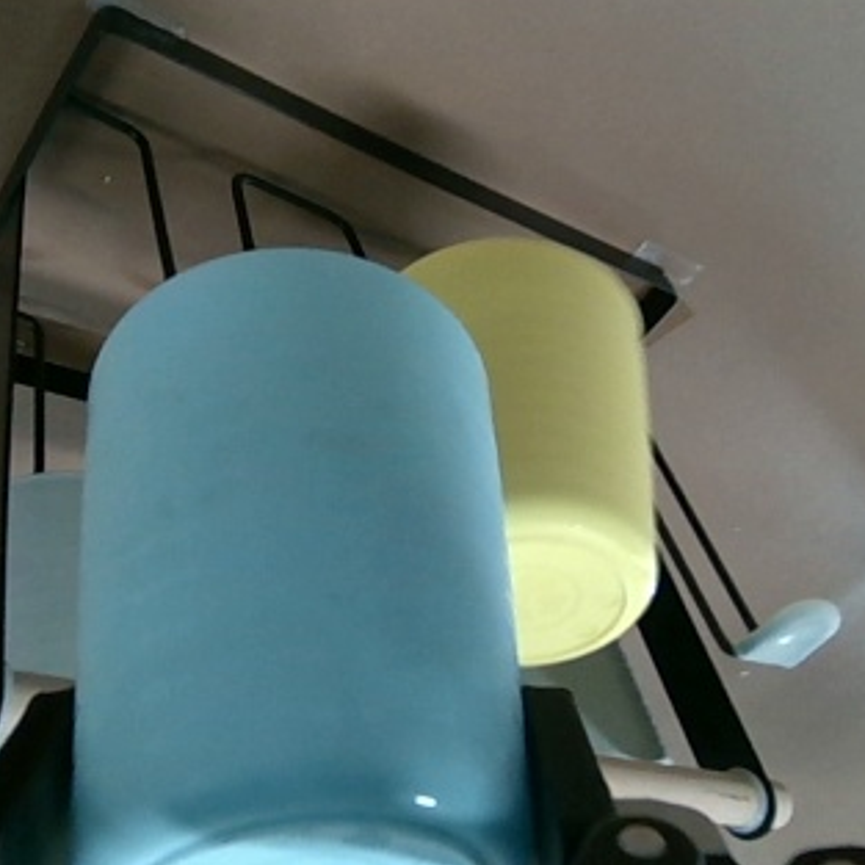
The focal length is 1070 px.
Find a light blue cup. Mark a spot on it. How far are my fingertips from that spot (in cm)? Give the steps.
Where the fingertips would meet: pixel (306, 734), depth ≈ 16.4 cm
Light blue cup: pixel (299, 725), depth ≈ 11.3 cm
Forward = object depth - fingertip depth = 11.3 - 16.4 = -5.1 cm
Right of the fingertips ≈ 0.3 cm
Down from the fingertips ≈ -2.0 cm
Distance = sqrt(forward^2 + right^2 + down^2) = sqrt((-5.1)^2 + 0.3^2 + (-2.0)^2) = 5.5 cm
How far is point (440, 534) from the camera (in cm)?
13.7
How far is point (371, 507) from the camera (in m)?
0.13
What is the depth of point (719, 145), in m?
0.37
